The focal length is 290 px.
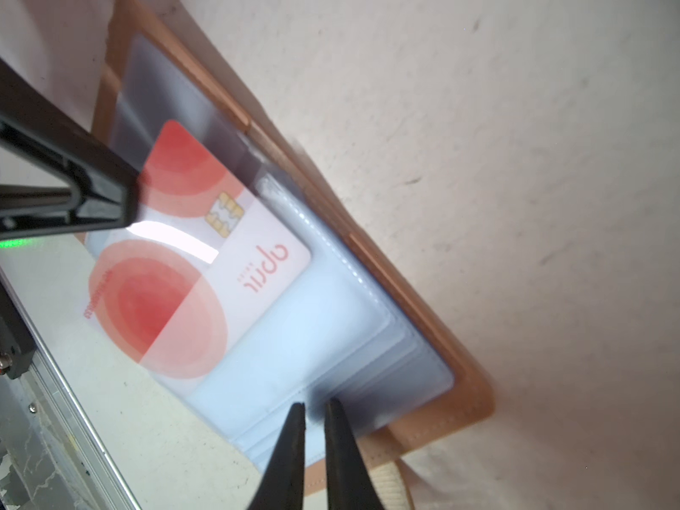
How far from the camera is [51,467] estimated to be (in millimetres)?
269

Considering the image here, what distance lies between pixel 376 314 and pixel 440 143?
4.4 cm

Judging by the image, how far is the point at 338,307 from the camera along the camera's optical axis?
8.3 centimetres

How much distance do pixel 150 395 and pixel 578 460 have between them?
189mm

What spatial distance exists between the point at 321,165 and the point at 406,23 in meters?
0.036

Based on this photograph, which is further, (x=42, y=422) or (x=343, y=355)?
(x=42, y=422)

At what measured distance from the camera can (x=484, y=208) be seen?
2.74 inches

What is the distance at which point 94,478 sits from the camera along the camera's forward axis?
0.229m

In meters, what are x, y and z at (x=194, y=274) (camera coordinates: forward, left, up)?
(0.088, 0.047, -0.006)

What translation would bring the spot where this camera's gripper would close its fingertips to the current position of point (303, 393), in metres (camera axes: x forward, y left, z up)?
(0.001, 0.003, 0.007)

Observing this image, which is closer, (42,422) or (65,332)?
(65,332)

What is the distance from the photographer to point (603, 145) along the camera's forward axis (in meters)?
0.060

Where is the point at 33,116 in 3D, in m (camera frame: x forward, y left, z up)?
(0.067, 0.079, 0.034)

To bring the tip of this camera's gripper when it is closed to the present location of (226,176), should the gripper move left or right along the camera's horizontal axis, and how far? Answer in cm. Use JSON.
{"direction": "left", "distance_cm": 2.2}

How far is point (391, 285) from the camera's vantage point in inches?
3.22

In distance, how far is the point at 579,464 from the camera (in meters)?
0.077

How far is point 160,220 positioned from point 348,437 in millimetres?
80

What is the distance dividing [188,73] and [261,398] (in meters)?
0.104

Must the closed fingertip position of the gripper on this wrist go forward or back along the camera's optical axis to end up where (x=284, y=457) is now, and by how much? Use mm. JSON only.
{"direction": "back", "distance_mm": 26}

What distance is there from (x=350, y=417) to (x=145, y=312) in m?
0.078

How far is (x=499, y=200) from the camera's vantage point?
0.068 meters

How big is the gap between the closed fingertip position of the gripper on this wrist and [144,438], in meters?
0.153

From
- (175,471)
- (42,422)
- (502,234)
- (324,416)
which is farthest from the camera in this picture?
(42,422)

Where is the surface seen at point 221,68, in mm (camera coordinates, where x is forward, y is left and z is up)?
(86, 37, 54)

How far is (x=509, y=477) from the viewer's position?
0.084 metres

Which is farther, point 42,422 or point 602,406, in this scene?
point 42,422

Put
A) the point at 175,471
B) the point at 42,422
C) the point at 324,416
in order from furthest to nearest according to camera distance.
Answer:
1. the point at 42,422
2. the point at 175,471
3. the point at 324,416
